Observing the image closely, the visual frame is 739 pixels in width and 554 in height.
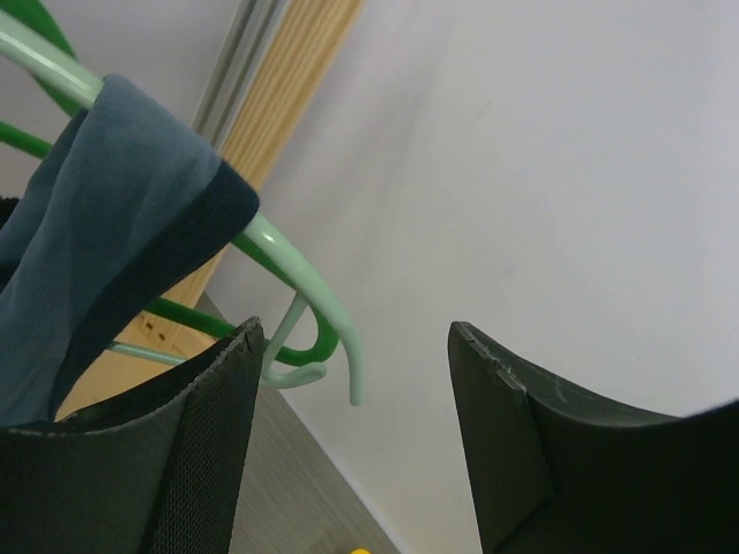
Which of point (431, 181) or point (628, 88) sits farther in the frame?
point (431, 181)

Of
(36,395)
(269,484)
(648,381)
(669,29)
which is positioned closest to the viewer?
(36,395)

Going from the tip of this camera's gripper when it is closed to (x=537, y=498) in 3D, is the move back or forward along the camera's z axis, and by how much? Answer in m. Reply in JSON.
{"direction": "back", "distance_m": 0.067}

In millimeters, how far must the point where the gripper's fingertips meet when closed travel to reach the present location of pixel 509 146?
320

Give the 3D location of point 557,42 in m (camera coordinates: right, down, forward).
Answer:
(0.152, -0.193, 0.364)

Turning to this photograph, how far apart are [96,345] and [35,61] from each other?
8.6 centimetres

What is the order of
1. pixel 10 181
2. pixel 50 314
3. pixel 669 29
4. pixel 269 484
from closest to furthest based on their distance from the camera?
1. pixel 50 314
2. pixel 669 29
3. pixel 10 181
4. pixel 269 484

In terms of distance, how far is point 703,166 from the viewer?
1.105ft

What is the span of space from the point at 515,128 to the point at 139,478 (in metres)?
0.405

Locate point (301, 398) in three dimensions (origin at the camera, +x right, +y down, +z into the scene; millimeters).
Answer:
(-99, 173, 656)

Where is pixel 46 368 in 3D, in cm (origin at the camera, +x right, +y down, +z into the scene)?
(-10.1, 2.8, 14.0)

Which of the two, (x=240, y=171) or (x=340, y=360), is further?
(x=340, y=360)

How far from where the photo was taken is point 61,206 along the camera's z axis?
108 millimetres

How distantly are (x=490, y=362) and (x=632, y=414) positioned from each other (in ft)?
0.127

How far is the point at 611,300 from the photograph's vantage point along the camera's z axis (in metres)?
0.397

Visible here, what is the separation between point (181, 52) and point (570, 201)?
1.387 feet

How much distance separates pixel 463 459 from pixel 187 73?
543mm

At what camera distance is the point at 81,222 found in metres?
0.112

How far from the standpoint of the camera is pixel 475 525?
54.0 centimetres

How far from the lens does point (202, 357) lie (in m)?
0.113

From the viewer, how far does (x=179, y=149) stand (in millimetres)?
109

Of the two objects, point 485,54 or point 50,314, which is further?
point 485,54

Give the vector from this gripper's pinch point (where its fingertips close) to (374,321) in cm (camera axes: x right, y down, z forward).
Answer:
(0.8, 3.2, 39.8)

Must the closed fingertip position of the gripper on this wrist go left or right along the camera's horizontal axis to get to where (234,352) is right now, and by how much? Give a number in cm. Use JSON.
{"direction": "left", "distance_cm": 3.2}

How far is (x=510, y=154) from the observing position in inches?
16.11

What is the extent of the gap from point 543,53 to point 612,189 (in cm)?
12.7

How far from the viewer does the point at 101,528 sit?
6.2 centimetres
